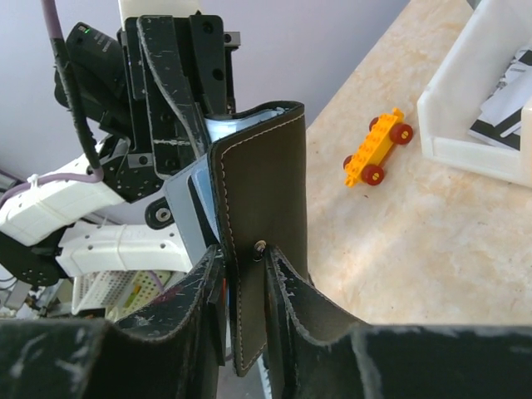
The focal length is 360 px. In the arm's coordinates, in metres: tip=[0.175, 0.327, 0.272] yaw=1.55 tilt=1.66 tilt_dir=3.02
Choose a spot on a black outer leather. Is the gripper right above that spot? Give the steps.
Black outer leather: at (258, 157)
Going straight down, the gripper lands at: (521, 397)
Gap right in the image ~ 0.033 m, after correcting for the viewing angle (in raw pixels, the point is left of the landing spot)
Gap up in the image ~ 0.013 m
Image right, in the arm's axes = (cos(yaw), sin(yaw)) = (cos(1.55), sin(1.55)) = (0.021, 1.000)
Image up, in the arm's axes = (-sin(yaw), cos(yaw)) = (-1.000, 0.021)
Move = gap right * image right + gap up * image up = 0.033 * (0.021, 1.000) + 0.013 * (-1.000, 0.021) = (-0.012, 0.033) m
Target = tip + move = (0.175, 0.327) + (-0.012, 0.033) = (0.163, 0.360) m
Distance to move = sqrt((-0.012)**2 + 0.033**2) = 0.035 m
Lined up (within 0.02 m)? 0.035 >= 0.02, so no
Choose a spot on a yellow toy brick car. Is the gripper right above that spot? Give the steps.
Yellow toy brick car: at (390, 132)
Going straight down, the gripper lands at: (521, 397)
Gap right in the image ~ 0.017 m, after correcting for the viewing angle (in raw pixels, the point is left of the landing spot)
Gap up in the image ~ 0.309 m
Image right, in the arm's axes = (cos(yaw), sin(yaw)) = (cos(1.55), sin(1.55)) = (0.021, 1.000)
Image up, in the arm's axes = (-sin(yaw), cos(yaw)) = (-1.000, 0.021)
Move = gap right * image right + gap up * image up = 0.017 * (0.021, 1.000) + 0.309 * (-1.000, 0.021) = (-0.309, 0.023) m
Target = tip + move = (0.175, 0.327) + (-0.309, 0.023) = (-0.134, 0.350) m
Distance to move = sqrt((-0.309)**2 + 0.023**2) = 0.310 m
Lined up (within 0.02 m)? 0.310 >= 0.02, so no
